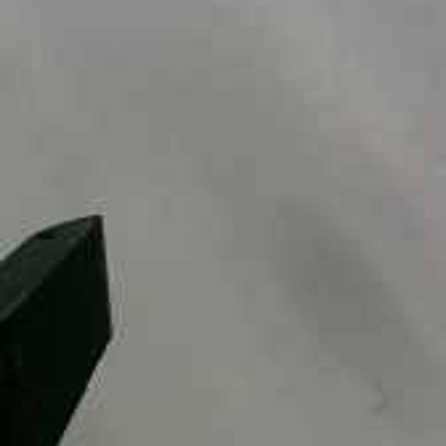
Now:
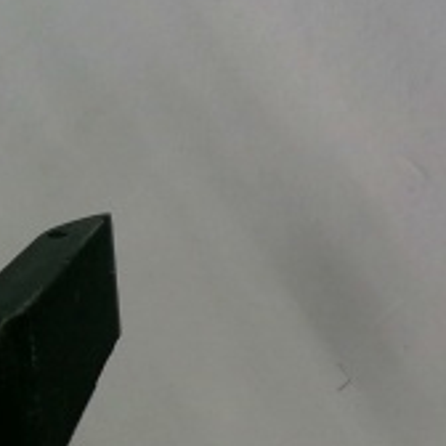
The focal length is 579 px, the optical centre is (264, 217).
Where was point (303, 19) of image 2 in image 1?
[335, 18]
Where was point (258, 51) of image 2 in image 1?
[287, 53]
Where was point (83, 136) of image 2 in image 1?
[101, 146]
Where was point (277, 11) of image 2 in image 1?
[306, 9]
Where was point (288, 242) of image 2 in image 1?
[319, 257]
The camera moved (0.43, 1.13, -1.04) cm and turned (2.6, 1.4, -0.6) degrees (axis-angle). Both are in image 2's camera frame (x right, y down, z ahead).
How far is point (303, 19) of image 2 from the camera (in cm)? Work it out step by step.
In image 1: (335, 18)
Lens distortion: small
With the camera's turn undone = (335, 18) rotated by (-2.6, -1.4, 0.6) degrees = (322, 48)
Disparity in y = 48 − 19 = 29 px
Pixels from centre = 48 − 217 = -169 px
Depth = (focal length × move down − pixels from centre × move ahead) ÷ disparity = (579 × 1.13 − (-169) × (-1.04)) ÷ 29 = (654.27 − 175.76) ÷ 29 = 478.51 ÷ 29 = 16.5 cm
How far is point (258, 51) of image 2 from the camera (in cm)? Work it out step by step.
In image 1: (287, 53)
Lens distortion: small
With the camera's turn undone = (287, 53) rotated by (-2.6, -1.4, 0.6) degrees = (274, 81)
Disparity in y = 81 − 51 = 30 px
Pixels from centre = 81 − 217 = -136 px
Depth = (focal length × move down − pixels from centre × move ahead) ÷ disparity = (579 × 1.13 − (-136) × (-1.04)) ÷ 30 = (654.27 − 141.44) ÷ 30 = 512.83 ÷ 30 = 17.1 cm
